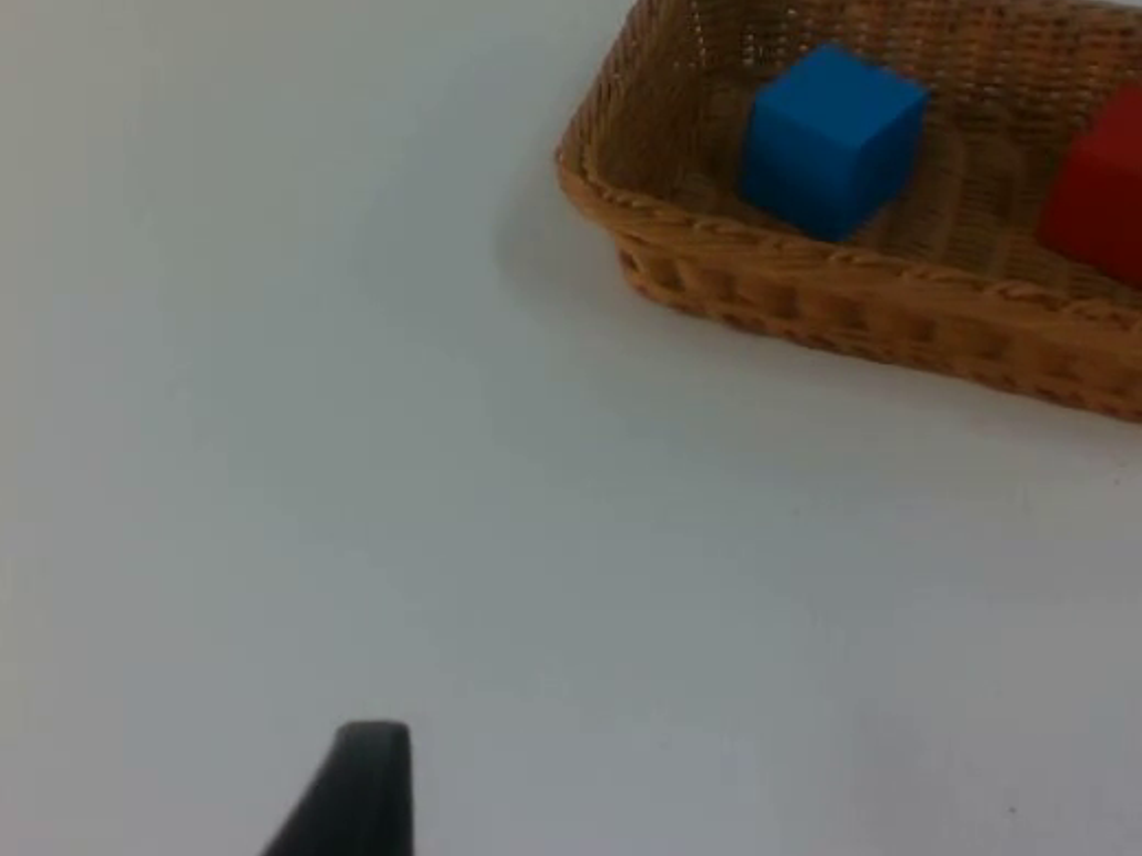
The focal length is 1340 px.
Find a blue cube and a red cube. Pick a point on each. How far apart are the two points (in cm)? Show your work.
Blue cube: at (837, 121), depth: about 52.2 cm
Red cube: at (1090, 220), depth: about 52.5 cm
Offset in the image plane: about 10.5 cm
Depth offset = 52.5 - 52.2 = 0.3 cm
Straight-line distance = sqrt(offset in the image plane^2 + depth offset^2) = sqrt(10.5^2 + 0.3^2) = 10.5 cm
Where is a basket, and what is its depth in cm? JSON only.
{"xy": [945, 284], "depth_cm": 46.0}
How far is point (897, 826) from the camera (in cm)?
40.8
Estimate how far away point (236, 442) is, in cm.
51.5
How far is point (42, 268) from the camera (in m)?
0.582
